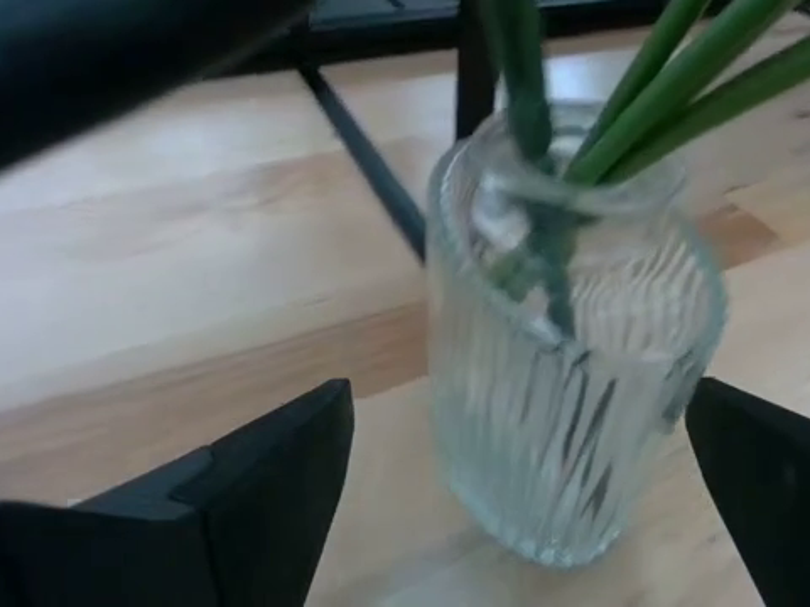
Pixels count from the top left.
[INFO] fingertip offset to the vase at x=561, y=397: 1 centimetre right; 1 centimetre up; 1 centimetre back
